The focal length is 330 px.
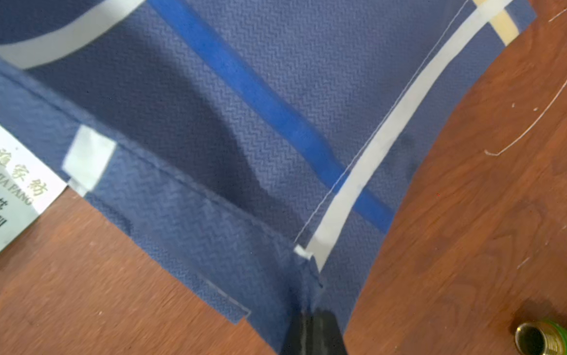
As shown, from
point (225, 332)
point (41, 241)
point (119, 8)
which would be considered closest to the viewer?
point (119, 8)

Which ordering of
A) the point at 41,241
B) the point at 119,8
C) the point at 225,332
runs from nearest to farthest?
1. the point at 119,8
2. the point at 41,241
3. the point at 225,332

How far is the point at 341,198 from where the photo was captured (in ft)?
0.512

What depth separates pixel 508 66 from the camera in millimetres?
163

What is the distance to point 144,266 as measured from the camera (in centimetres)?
15.3

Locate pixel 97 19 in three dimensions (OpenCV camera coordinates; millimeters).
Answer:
(-67, -54, 124)

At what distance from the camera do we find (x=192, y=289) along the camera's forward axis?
0.151m

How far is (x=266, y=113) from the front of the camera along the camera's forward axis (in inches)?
5.43

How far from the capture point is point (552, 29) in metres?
0.164

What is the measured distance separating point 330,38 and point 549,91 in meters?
0.138

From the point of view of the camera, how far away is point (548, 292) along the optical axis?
19.4cm

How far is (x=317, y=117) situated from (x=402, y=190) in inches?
2.30

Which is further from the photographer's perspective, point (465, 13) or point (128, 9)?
point (465, 13)

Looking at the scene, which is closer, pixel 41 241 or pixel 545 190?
pixel 41 241

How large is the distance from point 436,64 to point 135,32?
0.135m

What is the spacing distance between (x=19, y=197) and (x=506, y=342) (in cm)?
26.0

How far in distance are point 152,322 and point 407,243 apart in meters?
0.127

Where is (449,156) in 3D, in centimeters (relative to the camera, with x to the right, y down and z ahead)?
(9.0, -1.0, 16.7)

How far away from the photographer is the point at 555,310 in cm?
19.8

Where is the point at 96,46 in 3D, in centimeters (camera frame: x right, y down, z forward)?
(-6.8, -4.6, 12.7)

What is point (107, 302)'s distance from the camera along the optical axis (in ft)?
0.504

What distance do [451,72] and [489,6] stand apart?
3.9 cm

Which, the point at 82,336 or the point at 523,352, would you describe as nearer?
the point at 82,336
